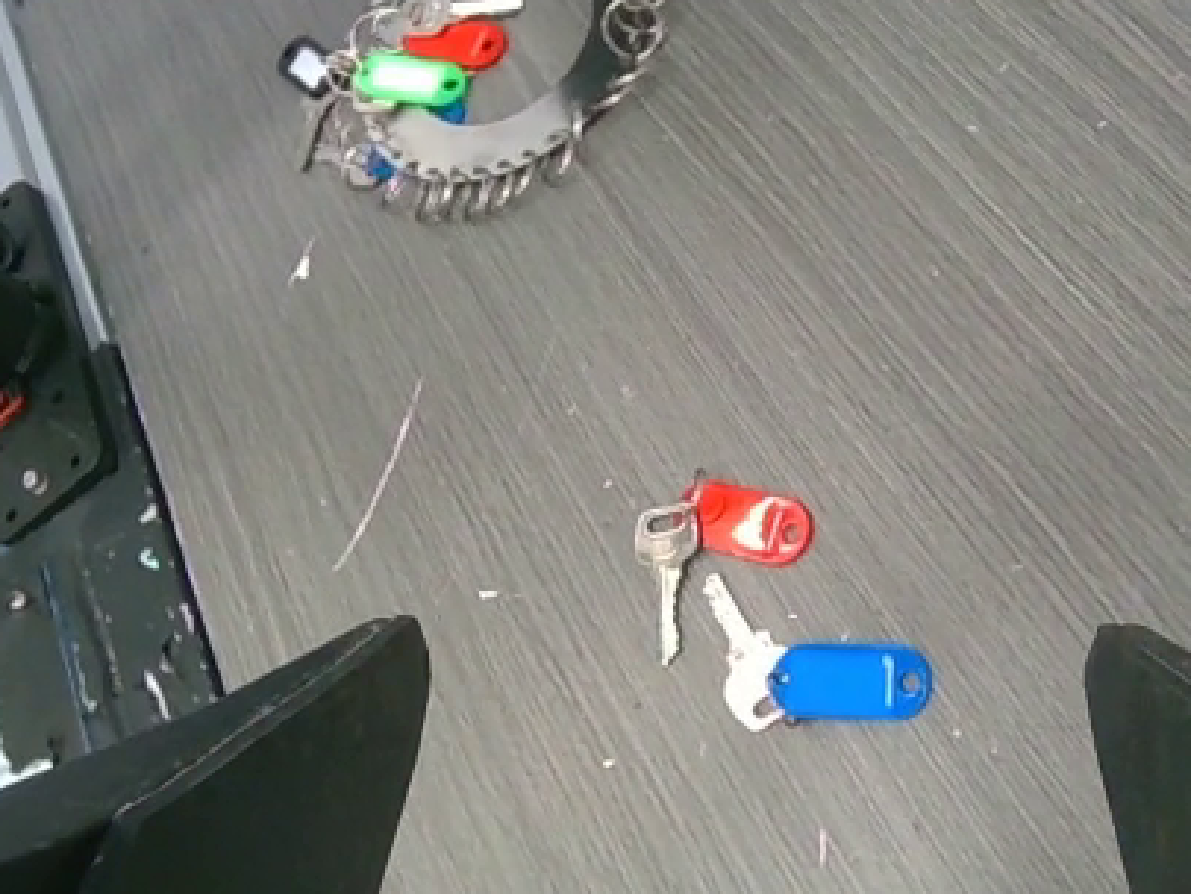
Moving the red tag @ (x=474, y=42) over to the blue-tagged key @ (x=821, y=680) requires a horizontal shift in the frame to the right.
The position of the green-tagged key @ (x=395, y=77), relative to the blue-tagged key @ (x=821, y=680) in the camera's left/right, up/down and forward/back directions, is 175 millimeters left, 235 millimeters up and 148 millimeters forward.
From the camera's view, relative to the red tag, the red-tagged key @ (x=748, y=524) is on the right.
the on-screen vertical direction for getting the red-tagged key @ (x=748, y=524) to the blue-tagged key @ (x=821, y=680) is down
